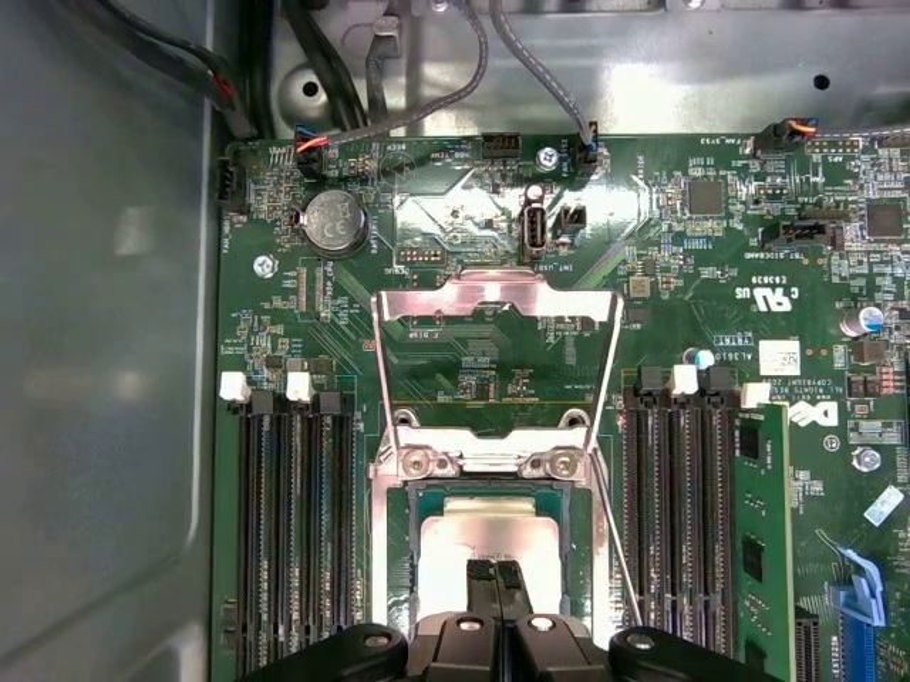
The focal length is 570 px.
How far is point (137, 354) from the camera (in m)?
0.148
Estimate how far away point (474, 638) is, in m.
0.097
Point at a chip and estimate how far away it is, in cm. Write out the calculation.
Position in the image: (883, 213)
Opposite edges: (885, 202), (885, 237)
Span in the image = 237 − 202 = 35 px
Actual span ≈ 1.2 cm
Distance = focal length × actual span / span in the image = 570 × 1.2 / 35 = 19.5 cm
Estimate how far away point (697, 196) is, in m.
0.185
